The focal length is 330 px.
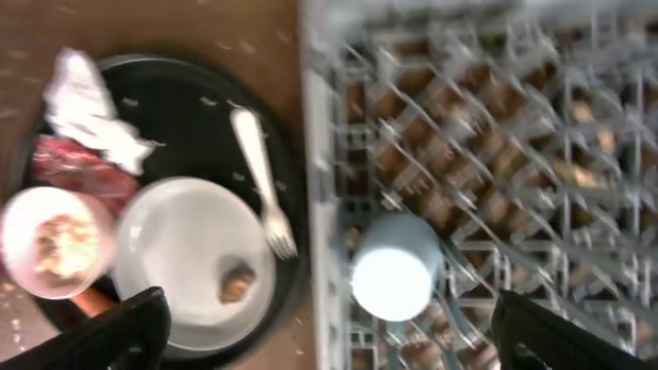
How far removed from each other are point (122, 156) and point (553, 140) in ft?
1.443

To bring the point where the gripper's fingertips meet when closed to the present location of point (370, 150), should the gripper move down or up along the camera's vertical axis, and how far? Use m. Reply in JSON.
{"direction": "up", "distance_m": 0.068}

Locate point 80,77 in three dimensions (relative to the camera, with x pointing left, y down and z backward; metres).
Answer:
(0.263, -0.115, -0.354)

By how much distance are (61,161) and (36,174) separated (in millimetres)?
40

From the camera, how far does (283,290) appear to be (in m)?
0.354

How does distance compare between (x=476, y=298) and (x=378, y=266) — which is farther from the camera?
(x=476, y=298)

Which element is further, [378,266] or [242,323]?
[242,323]

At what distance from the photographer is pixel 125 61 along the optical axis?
1.174 ft

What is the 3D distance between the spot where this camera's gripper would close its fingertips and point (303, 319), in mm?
290

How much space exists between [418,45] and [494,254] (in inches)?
8.29

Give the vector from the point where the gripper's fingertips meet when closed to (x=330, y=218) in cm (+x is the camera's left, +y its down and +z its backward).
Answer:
(-0.4, -0.8, -16.7)

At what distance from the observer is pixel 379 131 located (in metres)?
0.326

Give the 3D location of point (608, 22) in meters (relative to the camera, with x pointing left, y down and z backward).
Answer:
(-0.247, -0.142, -0.289)

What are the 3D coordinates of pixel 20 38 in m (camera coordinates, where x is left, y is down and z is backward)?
(0.368, -0.175, -0.398)

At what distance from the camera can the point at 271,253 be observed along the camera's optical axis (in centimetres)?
35.4

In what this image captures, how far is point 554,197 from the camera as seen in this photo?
0.303 m

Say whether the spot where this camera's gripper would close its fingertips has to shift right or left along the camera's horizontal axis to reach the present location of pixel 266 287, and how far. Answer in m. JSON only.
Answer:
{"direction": "left", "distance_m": 0.062}

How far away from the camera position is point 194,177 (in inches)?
14.42

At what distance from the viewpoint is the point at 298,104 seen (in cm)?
34.7

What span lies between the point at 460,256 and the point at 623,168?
160mm

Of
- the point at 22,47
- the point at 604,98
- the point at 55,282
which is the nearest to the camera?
the point at 604,98

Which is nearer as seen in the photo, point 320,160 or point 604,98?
point 320,160

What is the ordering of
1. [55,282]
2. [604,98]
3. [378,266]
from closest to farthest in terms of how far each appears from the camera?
[378,266], [604,98], [55,282]

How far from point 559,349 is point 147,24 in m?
0.446

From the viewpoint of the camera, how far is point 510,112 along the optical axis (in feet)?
1.029

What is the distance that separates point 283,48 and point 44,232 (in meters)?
0.341

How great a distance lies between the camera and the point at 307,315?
361 mm
